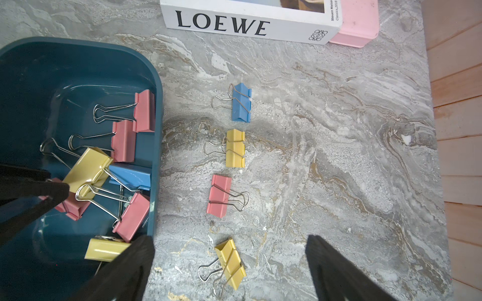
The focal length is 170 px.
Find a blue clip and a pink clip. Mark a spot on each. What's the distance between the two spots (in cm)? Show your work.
Blue clip: at (134, 176), depth ≈ 21.5 cm
Pink clip: at (134, 214), depth ≈ 20.8 cm
Difference across the image ≈ 4.3 cm
Depth difference = 21.5 - 20.8 = 0.7 cm
Distance = √(difference across the image² + depth difference²) = √(4.3² + 0.7²) = 4.4 cm
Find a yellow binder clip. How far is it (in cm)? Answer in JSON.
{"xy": [228, 259], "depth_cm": 22.3}
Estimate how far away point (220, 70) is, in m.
0.268
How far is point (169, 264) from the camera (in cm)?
22.8
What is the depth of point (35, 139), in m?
0.202
